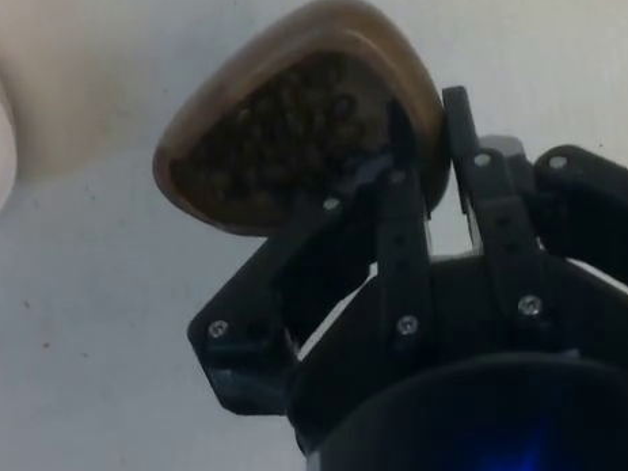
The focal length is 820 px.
Operator: What is the distance between the camera and the spot at pixel column 547, row 53, in cm? Round it. Just the number.
Robot: 42
Operator: Can you tell if the spot at pixel column 16, row 242 is more than 80 centimetres away from the camera?
Robot: No.
Operator: What depth would a depth sensor at the camera report for the spot at pixel column 73, row 57, in cm? Round it. Just the number.
Robot: 40
